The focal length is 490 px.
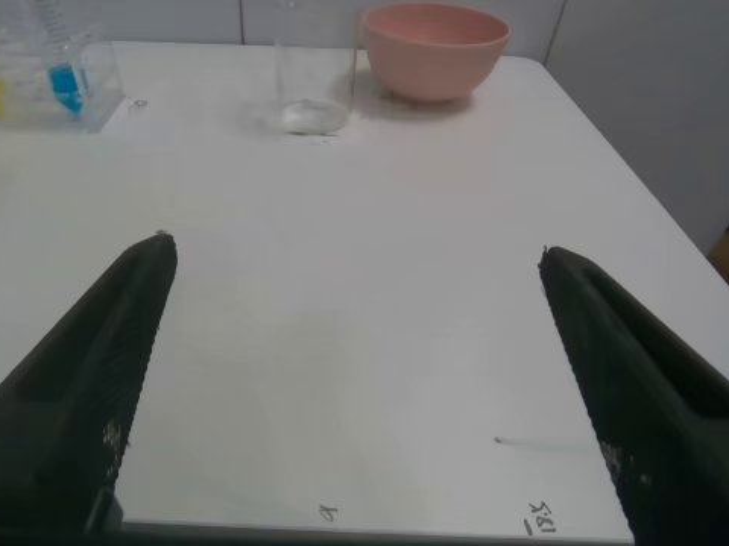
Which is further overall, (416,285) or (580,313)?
(416,285)

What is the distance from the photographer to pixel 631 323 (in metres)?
0.10

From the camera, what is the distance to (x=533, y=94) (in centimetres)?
57.8

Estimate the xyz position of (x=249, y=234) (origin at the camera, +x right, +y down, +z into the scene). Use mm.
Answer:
(-82, -27, 345)

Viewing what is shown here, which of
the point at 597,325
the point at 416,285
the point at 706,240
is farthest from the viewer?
the point at 706,240

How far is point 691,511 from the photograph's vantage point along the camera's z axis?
0.249 ft

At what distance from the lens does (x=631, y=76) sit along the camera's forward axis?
69.8cm

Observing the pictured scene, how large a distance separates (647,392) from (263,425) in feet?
0.61

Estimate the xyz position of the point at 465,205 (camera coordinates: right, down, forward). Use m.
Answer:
(0.078, -0.053, 0.397)

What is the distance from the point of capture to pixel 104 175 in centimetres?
38.7

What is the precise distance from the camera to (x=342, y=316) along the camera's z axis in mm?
296

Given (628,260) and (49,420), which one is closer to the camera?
(49,420)

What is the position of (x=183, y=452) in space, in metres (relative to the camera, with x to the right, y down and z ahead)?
(-0.085, 0.084, 0.221)

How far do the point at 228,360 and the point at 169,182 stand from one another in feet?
0.63

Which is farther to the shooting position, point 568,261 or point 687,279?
point 687,279

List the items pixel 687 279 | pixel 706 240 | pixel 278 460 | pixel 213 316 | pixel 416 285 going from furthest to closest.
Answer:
1. pixel 706 240
2. pixel 687 279
3. pixel 416 285
4. pixel 213 316
5. pixel 278 460

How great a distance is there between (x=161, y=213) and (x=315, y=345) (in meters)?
0.17

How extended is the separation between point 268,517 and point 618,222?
338 millimetres

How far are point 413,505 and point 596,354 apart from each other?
144 mm

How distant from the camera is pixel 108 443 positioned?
80mm

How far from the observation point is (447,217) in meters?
0.38

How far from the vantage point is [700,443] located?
76mm

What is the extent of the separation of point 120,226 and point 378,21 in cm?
36.3
